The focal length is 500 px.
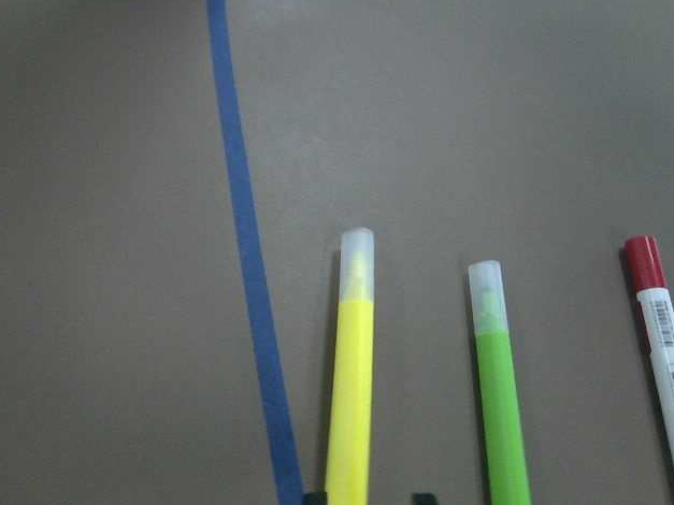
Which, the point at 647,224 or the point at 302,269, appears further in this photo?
the point at 647,224

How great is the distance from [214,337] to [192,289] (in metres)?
0.023

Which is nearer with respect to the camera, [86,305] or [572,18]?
[86,305]

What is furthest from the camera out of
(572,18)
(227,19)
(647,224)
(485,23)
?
(572,18)

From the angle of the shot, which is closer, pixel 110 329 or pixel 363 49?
pixel 110 329

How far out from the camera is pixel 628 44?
0.368 meters

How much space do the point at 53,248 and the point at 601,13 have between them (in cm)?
40.2

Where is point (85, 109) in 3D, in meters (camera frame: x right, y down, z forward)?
(-0.116, -0.066, 0.229)

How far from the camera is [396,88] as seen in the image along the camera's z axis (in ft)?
0.942

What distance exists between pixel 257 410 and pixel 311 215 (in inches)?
3.65

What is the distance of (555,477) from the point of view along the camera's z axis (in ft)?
0.713

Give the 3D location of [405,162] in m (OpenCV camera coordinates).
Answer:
(0.037, -0.048, 0.267)

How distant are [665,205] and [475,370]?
18.1 cm

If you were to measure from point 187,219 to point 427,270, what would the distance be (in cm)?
11.5

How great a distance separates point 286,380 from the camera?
0.670ft

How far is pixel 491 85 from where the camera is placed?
1.017ft

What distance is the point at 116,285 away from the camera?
20.1 centimetres

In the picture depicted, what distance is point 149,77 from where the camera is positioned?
246 mm

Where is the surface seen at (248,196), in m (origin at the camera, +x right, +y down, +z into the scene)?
(-0.041, -0.026, 0.234)

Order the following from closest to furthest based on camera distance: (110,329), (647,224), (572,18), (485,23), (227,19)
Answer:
(110,329)
(227,19)
(647,224)
(485,23)
(572,18)

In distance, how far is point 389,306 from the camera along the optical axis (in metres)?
0.230

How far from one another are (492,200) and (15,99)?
23.8 centimetres

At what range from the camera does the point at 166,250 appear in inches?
8.38
